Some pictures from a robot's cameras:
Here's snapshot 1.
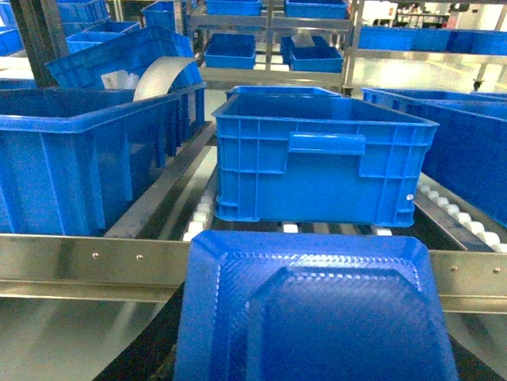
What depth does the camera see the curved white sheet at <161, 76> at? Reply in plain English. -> About 76.0 cm.
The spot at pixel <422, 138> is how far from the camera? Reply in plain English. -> About 44.8 cm from the camera.
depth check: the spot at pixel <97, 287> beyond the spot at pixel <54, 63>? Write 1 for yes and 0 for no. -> 0
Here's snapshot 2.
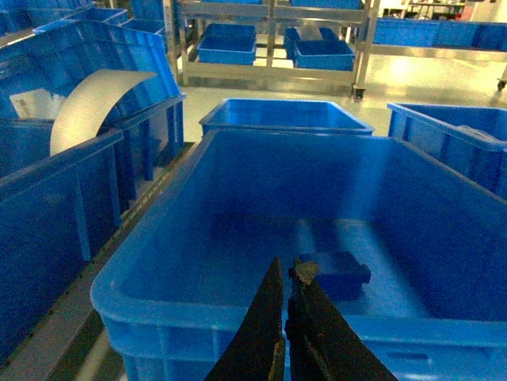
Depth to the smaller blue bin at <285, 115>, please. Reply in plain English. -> I'd say 96.8 cm.
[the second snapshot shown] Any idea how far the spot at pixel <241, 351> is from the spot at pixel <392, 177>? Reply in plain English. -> The distance is about 51.3 cm.
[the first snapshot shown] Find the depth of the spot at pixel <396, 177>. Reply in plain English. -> 46.6 cm from the camera.
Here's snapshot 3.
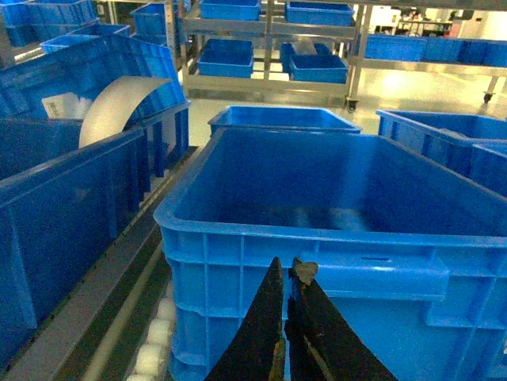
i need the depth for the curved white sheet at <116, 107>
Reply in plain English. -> Roughly 54.6 cm.
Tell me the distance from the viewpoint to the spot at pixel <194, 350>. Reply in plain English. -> It's about 27.4 cm away.
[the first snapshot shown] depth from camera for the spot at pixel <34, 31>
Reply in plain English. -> Around 96.0 cm.
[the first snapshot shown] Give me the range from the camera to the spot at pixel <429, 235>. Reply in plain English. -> About 50.7 cm.
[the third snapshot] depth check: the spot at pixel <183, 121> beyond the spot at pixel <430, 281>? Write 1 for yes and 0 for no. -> 1
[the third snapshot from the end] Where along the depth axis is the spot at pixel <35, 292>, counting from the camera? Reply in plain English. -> The spot at pixel <35, 292> sits about 44.1 cm away.
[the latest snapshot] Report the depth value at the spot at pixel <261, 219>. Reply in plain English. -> About 61.9 cm.
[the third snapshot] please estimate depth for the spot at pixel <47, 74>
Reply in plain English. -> That's 59.2 cm.
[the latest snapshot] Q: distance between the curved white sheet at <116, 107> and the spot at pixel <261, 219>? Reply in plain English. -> About 32.5 cm apart.
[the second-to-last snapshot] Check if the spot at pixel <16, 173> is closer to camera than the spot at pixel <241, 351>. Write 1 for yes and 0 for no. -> 0
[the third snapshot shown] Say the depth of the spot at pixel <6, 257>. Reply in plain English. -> About 28.6 cm from the camera.
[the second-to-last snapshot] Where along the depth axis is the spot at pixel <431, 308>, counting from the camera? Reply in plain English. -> Somewhere near 39.3 cm.
